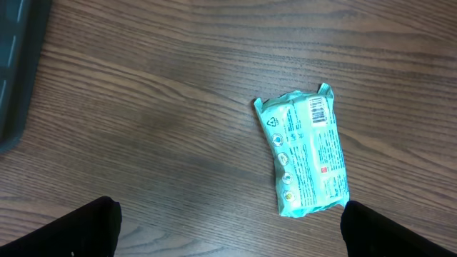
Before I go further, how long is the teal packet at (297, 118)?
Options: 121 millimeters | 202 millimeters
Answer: 121 millimeters
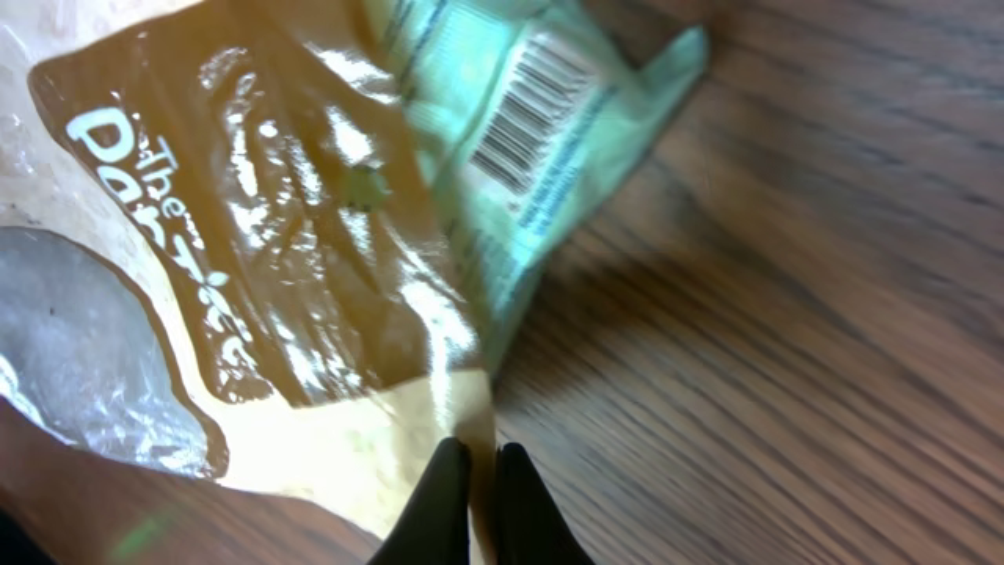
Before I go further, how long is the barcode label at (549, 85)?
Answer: 24 millimeters
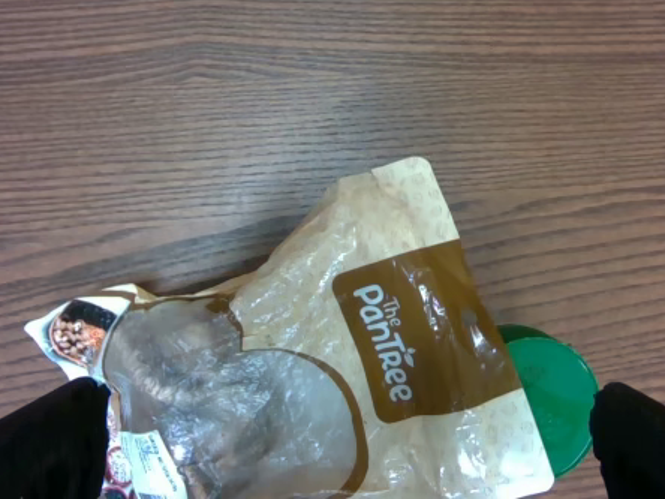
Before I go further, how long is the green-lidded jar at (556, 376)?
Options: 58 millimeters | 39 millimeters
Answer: 58 millimeters
